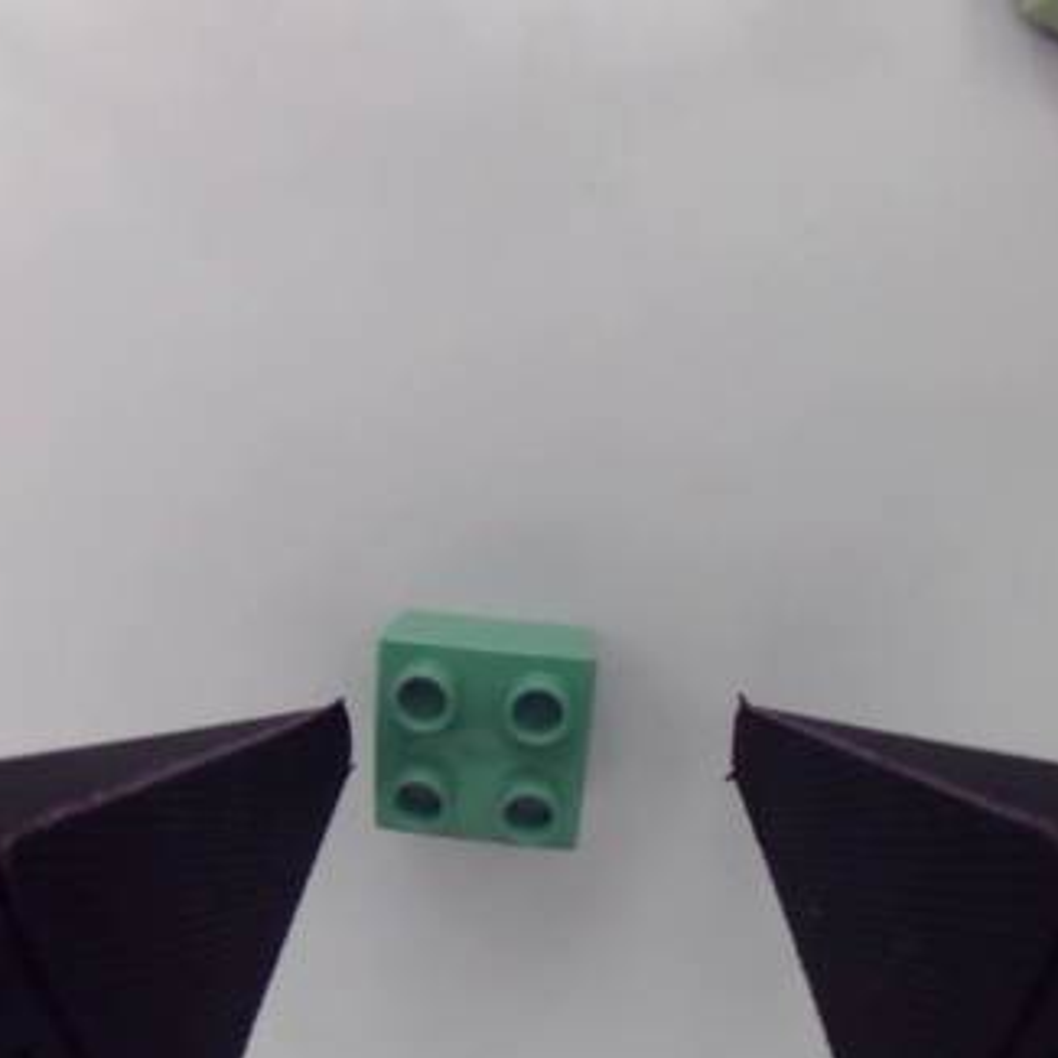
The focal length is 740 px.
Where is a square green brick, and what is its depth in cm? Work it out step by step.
Pixel: (486, 682)
Edges: (378, 719), (586, 740)
Size in the image = √((586 − 378)² + (740 − 719)²) = 209 px
Physical size ≈ 3.0 cm
Distance from the camera = focal length × physical size / size in the image = 740 × 3.0 / 209 = 10.6 cm
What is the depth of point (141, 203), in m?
0.12
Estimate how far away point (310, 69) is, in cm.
11.2
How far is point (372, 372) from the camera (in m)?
0.12
